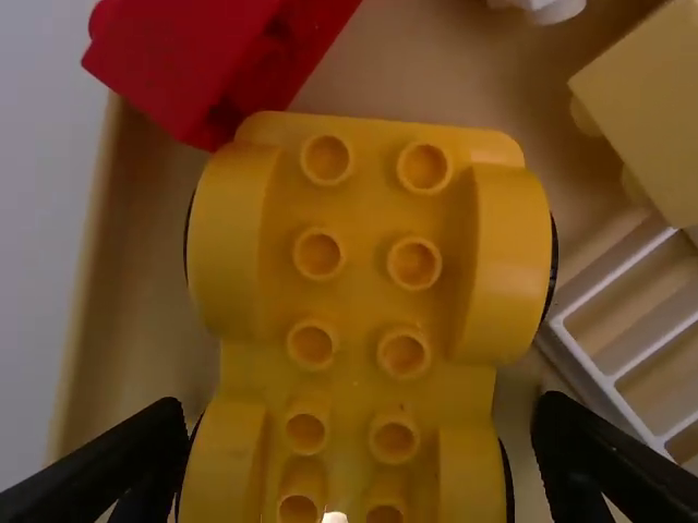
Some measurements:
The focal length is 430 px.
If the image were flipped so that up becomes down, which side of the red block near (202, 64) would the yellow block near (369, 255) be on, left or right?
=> right
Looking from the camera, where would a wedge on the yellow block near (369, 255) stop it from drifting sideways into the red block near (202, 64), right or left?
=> left
